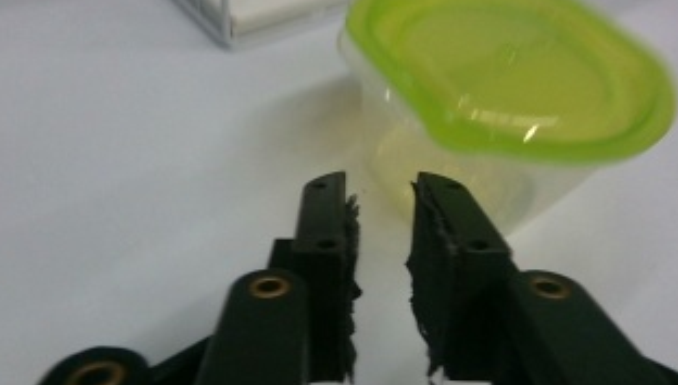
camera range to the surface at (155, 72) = 21.5 cm
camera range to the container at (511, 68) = 14.7 cm
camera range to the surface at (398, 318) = 15.4 cm
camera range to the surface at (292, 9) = 24.4 cm
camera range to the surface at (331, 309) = 7.6 cm
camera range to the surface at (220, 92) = 21.2 cm
